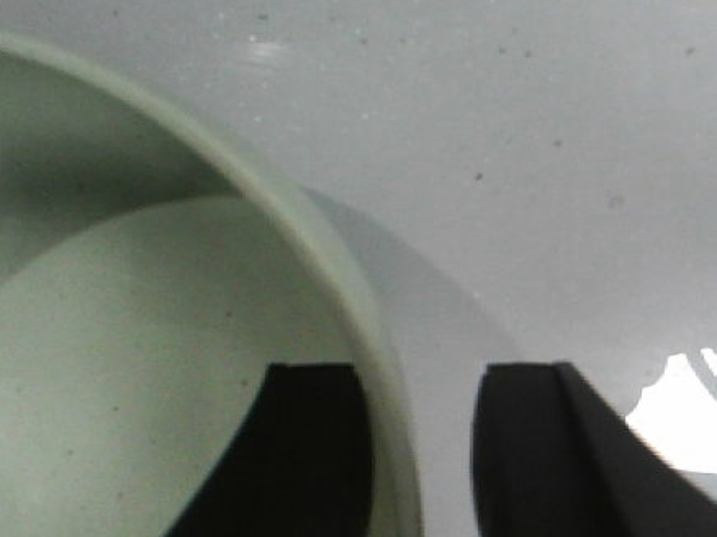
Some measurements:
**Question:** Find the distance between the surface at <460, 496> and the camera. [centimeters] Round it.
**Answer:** around 17 cm

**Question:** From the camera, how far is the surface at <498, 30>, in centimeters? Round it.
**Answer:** around 15 cm

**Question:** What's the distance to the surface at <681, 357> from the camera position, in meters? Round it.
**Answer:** around 0.15 m

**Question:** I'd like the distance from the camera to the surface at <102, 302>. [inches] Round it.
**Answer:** around 6 in

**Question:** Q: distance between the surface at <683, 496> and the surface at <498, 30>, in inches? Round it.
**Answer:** around 4 in

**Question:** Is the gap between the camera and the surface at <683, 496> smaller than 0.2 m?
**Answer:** yes

